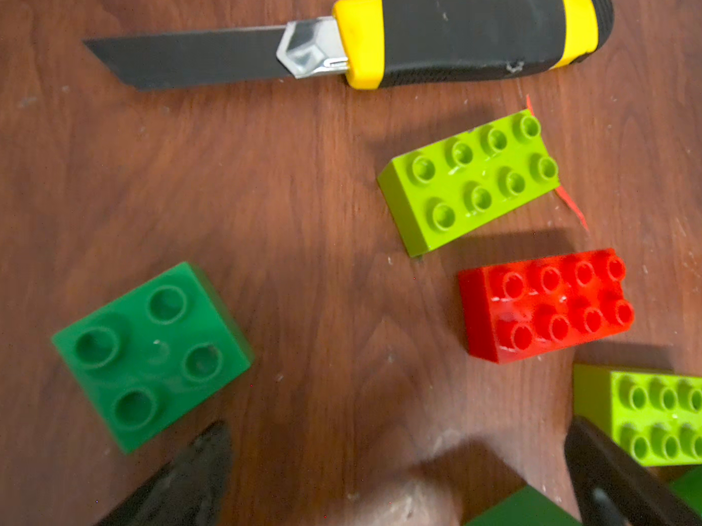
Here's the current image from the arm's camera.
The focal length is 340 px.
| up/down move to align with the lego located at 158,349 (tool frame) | 1.1 in up. |
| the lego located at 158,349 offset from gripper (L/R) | 2.4 in left. |
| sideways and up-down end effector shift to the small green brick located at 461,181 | 0.8 in right and 2.0 in up. |
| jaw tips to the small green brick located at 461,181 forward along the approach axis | 2.1 in. |
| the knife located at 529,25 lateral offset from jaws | 2.1 in right. |
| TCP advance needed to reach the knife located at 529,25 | 4.0 in. |
